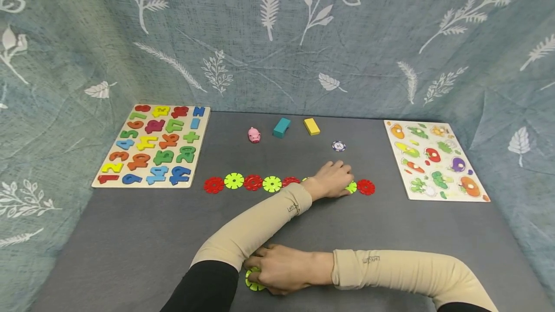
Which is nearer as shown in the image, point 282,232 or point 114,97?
point 282,232

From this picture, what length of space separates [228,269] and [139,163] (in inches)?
15.88

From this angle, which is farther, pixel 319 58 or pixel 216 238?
pixel 319 58

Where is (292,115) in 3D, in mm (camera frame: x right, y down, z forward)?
(18, -143, 696)

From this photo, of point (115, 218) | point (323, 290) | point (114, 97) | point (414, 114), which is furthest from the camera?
point (414, 114)

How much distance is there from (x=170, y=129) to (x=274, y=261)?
1.552 ft

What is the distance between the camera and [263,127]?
64.4cm

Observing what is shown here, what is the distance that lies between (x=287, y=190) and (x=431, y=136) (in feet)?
1.780

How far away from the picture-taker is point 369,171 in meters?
0.589

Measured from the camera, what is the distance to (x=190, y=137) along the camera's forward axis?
58.6 centimetres

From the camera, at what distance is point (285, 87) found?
0.602 metres

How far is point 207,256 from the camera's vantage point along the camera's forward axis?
298 mm

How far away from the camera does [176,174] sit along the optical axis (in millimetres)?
525

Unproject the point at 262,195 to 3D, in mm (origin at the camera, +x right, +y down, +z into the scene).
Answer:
(-60, 110, 529)

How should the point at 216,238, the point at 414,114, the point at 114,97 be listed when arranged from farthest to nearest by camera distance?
the point at 414,114, the point at 114,97, the point at 216,238

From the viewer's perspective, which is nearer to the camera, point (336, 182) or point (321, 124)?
point (336, 182)

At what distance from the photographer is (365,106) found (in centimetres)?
67.4

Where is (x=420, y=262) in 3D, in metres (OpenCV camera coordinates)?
(0.207, 0.184, 0.333)

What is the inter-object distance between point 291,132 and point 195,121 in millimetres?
281

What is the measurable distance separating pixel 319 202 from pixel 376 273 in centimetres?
22.2

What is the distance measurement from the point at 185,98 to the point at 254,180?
347 millimetres

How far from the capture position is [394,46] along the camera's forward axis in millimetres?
506

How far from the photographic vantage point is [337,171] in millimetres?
493
